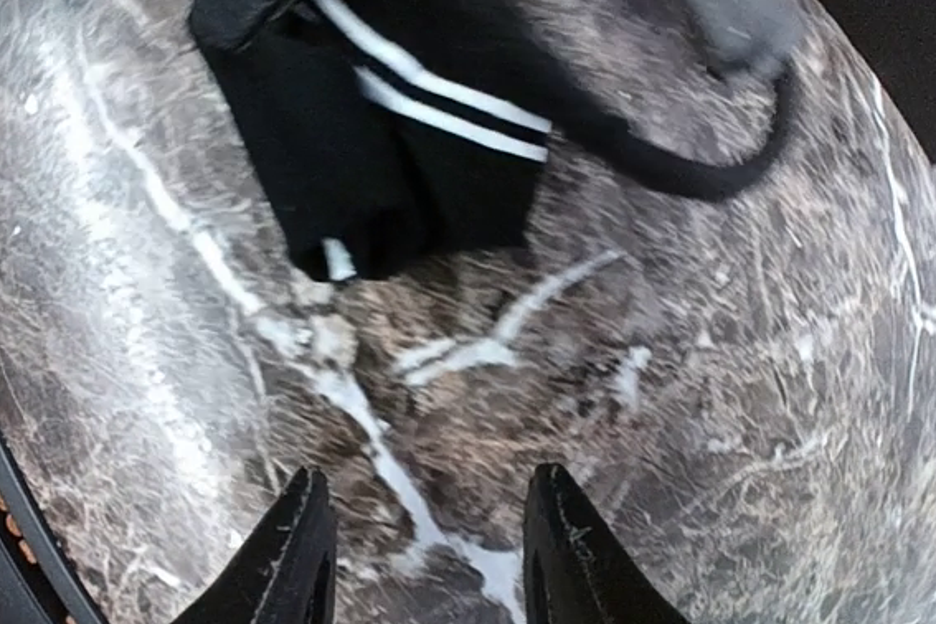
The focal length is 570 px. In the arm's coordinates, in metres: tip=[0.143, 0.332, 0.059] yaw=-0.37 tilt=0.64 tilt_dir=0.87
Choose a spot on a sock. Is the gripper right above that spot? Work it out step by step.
Sock: pixel (385, 162)
Spot straight below the gripper: (387, 469)
Error right in the image ≈ -0.003 m
Error up in the image ≈ 0.077 m
Image right, in the arm's axes = (cos(yaw), sin(yaw)) = (cos(-0.37), sin(-0.37)) = (0.932, -0.362)
Image up, in the arm's axes = (-sin(yaw), cos(yaw)) = (0.362, 0.932)
Move = error right * image right + error up * image up = -0.003 * (0.932, -0.362) + 0.077 * (0.362, 0.932) = (0.025, 0.073) m
Goal = tip + move = (0.143, 0.332) + (0.025, 0.073) = (0.168, 0.405) m
Distance to move = sqrt(0.025^2 + 0.073^2) = 0.077 m
Lined up (within 0.02 m)? 0.077 >= 0.02, so no
